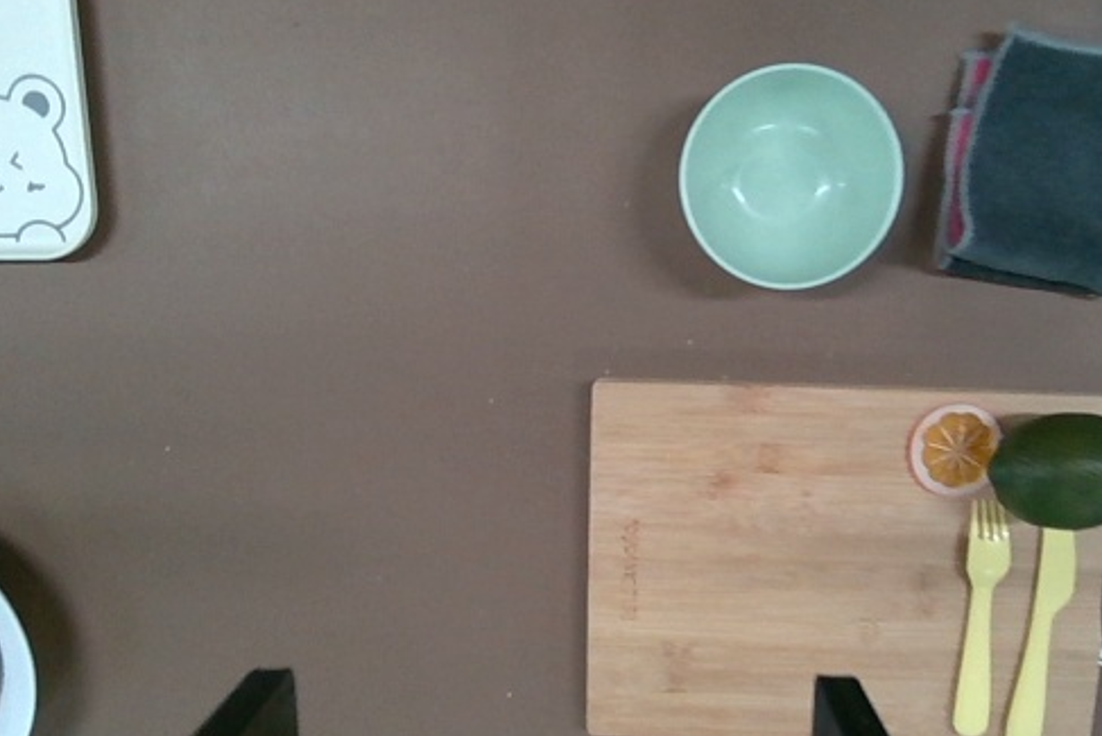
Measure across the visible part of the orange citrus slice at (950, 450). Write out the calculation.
Actual span ≈ 5.5 cm
Edge pixels: (938, 491), (965, 405)
Span in the image = √((965 − 938)² + (491 − 405)²) = 90 px
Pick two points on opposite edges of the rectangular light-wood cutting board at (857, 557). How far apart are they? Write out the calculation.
Actual span ≈ 18.7 cm
Edge pixels: (854, 673), (862, 388)
Span in the image = √((862 − 854)² + (673 − 388)²) = 285 px
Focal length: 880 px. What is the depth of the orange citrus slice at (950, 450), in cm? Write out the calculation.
Depth = focal length × actual span ÷ span in the image = 880 × 5.5 ÷ 90 = 53.8 cm
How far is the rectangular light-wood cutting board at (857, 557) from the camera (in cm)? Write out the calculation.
Depth = focal length × actual span ÷ span in the image = 880 × 18.7 ÷ 285 = 57.7 cm
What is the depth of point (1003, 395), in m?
0.533
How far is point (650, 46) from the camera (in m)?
0.520
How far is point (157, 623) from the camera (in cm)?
59.4
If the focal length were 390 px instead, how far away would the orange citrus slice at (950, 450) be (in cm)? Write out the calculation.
Depth = focal length × actual span ÷ span in the image = 390 × 5.5 ÷ 90 = 23.8 cm
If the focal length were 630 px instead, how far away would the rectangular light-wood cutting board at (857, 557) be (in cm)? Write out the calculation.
Depth = focal length × actual span ÷ span in the image = 630 × 18.7 ÷ 285 = 41.3 cm
